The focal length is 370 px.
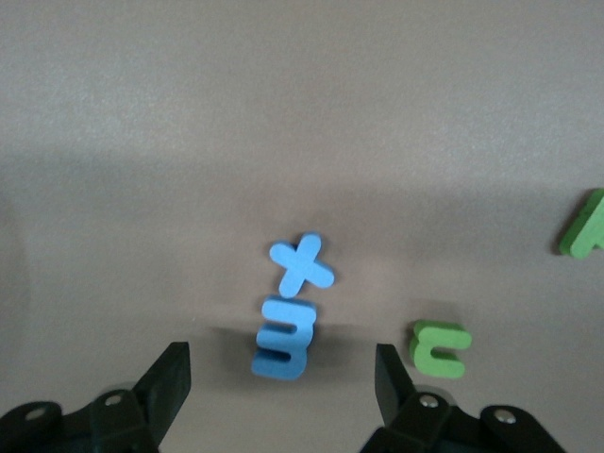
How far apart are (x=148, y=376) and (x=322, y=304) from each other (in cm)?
7.6

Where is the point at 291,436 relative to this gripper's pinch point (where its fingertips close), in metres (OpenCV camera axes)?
(0.004, 0.038, 0.012)

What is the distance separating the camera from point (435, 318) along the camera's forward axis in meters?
0.17

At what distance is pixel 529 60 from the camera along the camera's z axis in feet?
0.49

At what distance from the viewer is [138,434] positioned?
0.284 feet

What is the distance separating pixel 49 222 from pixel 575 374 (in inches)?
9.85

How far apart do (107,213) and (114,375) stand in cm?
7.7

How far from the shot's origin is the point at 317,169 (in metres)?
0.15

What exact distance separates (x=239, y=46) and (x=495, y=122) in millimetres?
111

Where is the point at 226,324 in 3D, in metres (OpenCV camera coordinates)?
(-0.036, 0.043, 0.167)

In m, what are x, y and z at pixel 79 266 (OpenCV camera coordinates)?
(-0.101, 0.016, 0.162)

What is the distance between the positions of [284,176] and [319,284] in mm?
49

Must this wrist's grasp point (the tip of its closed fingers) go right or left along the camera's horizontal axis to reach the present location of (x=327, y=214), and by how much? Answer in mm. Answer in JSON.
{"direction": "right", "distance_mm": 20}

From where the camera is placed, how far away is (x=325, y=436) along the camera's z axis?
17.7 cm

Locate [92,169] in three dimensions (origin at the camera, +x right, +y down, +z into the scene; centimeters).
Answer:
(-9.1, -2.6, 15.5)

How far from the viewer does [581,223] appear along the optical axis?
0.15m

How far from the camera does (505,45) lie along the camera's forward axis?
14.7 cm

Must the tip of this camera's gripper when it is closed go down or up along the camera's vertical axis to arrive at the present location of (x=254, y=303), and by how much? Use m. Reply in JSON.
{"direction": "up", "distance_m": 0.029}

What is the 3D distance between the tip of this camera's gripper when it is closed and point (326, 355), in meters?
0.02

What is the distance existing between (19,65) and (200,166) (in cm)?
8.3

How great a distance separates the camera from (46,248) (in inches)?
6.34

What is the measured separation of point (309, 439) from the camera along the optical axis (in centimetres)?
17.7
